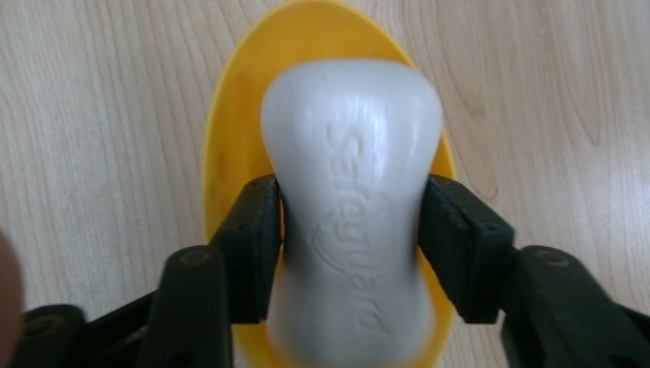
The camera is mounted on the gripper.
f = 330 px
What's the distance from my viewpoint to the point at (x=515, y=29)? Report lengths in centimetres. Round it.

17

What's the distance from my viewpoint to the point at (x=193, y=121)? Report lengths in centimetres. Round it.

15

What's the distance from my viewpoint to the point at (x=143, y=72)? Report lengths in centimetres. Round it.

14

What's the distance from my viewpoint to the point at (x=180, y=177)? Report lengths in centimetres. Round it.

14

